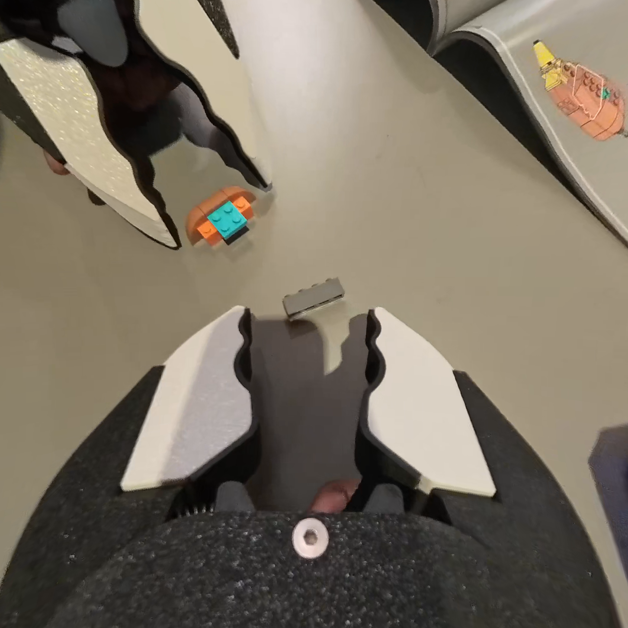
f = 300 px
Which object has the greater depth, pixel column 565, row 150 or pixel column 342, row 2?

Pixel column 342, row 2

Which object has the greater depth, pixel column 189, row 594 or the grey brick seen at column 313, row 298?

The grey brick seen at column 313, row 298

Which object has the greater depth, the open instruction booklet seen at column 557, row 99 or pixel column 413, row 30?

Pixel column 413, row 30

